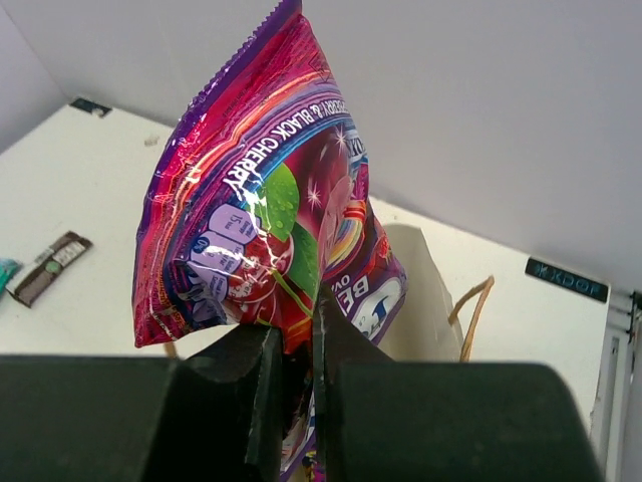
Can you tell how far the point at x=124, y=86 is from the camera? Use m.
Approx. 0.783 m.
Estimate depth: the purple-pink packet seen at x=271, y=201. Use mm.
Approx. 98 mm.
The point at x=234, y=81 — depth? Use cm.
Approx. 11.4 cm.
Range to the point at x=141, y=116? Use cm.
Approx. 83.4 cm.
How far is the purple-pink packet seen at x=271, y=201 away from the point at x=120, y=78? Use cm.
Approx. 83.5 cm.
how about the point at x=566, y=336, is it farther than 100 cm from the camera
No.
